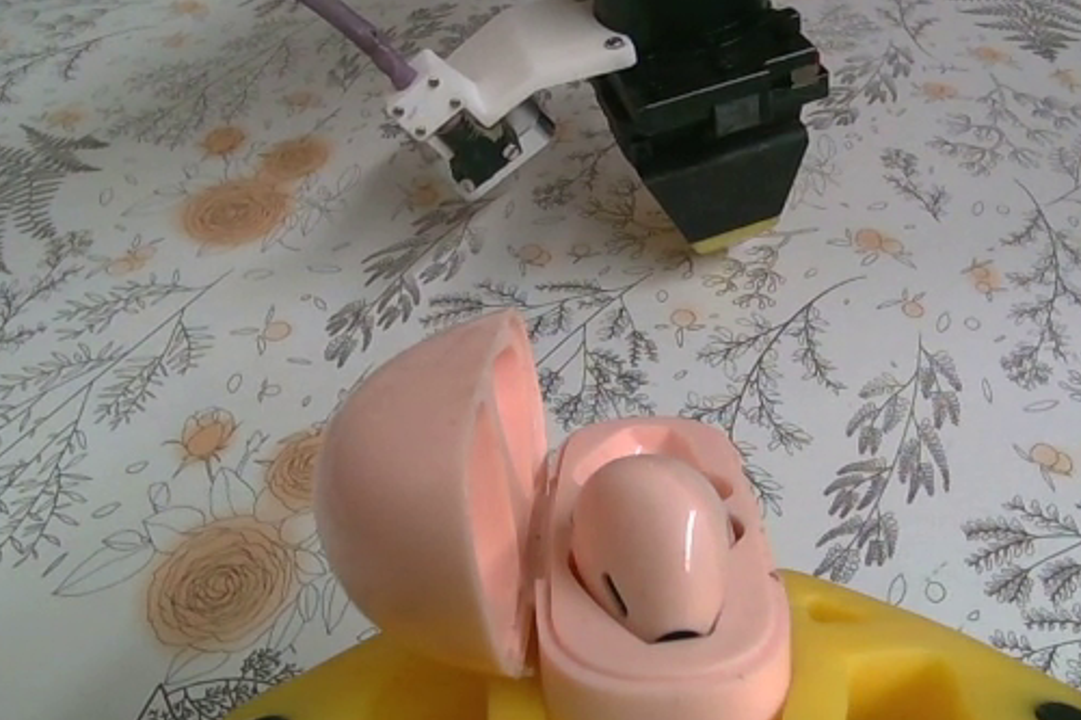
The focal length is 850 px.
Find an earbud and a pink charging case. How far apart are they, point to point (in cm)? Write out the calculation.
Earbud: pixel (649, 524), depth ≈ 6.3 cm
Pink charging case: pixel (444, 496), depth ≈ 5.7 cm
Difference in the image plane ≈ 1.4 cm
Depth difference = 6.3 - 5.7 = 0.6 cm
Straight-line distance = sqrt(difference in the image plane^2 + depth difference^2) = sqrt(1.4^2 + 0.6^2) = 1.5 cm
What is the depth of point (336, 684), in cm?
6.7
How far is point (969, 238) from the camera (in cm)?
35.8
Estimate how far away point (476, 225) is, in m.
0.351
